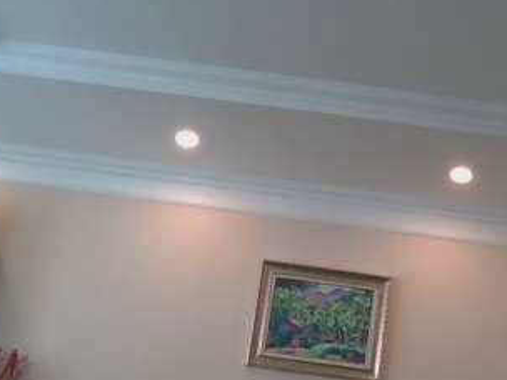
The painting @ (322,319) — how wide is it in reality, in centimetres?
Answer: About 78.4 centimetres.
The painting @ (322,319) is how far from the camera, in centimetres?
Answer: That's 395.4 centimetres.
